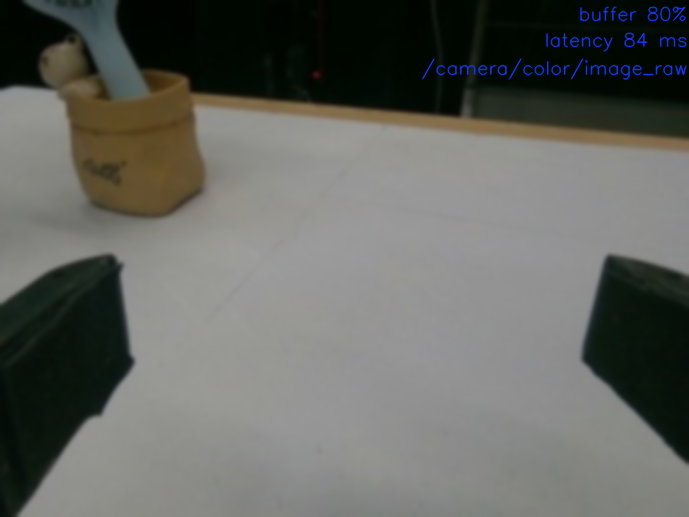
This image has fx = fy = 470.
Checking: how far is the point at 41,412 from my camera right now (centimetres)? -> 6.1
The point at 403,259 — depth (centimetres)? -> 25.6
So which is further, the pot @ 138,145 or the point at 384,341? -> pot @ 138,145
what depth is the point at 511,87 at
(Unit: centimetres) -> 158.0
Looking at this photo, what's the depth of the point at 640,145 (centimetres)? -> 42.9
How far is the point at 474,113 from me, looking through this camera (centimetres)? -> 165.5
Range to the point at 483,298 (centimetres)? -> 22.9
